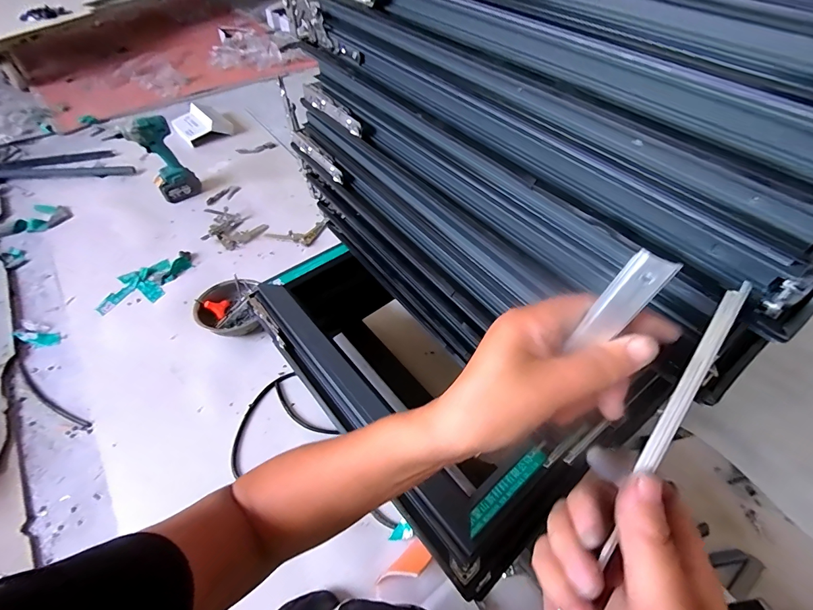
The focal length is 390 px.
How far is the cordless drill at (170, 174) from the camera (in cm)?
123.2
